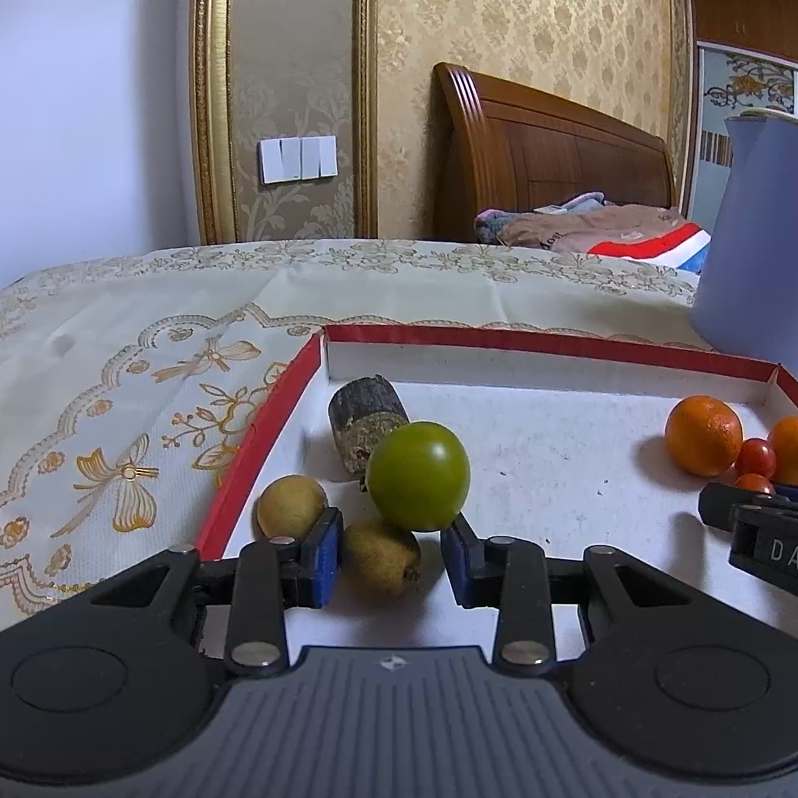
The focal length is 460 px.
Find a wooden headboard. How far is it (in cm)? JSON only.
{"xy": [526, 148], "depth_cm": 116.2}
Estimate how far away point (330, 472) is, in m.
0.206
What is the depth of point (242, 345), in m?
0.308
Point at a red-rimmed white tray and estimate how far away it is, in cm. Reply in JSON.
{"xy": [557, 422], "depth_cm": 23.7}
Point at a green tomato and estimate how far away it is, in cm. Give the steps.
Location: (418, 475)
Opposite edges: (418, 422), (418, 530)
Size in pixels = 530 - 422 = 108 px
Actual size: about 3.4 cm
Depth = focal length * actual size / size in pixels = 460 * 3.4 / 108 = 14.5 cm
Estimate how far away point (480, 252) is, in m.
0.526
